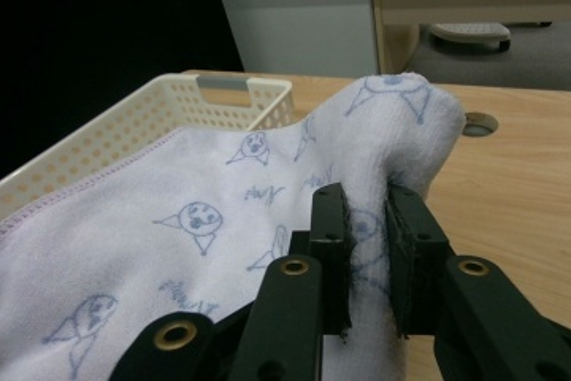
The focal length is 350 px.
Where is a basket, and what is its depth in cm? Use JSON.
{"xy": [154, 111], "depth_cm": 43.7}
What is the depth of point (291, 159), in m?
0.165
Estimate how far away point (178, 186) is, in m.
0.159
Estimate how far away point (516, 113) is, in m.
0.386
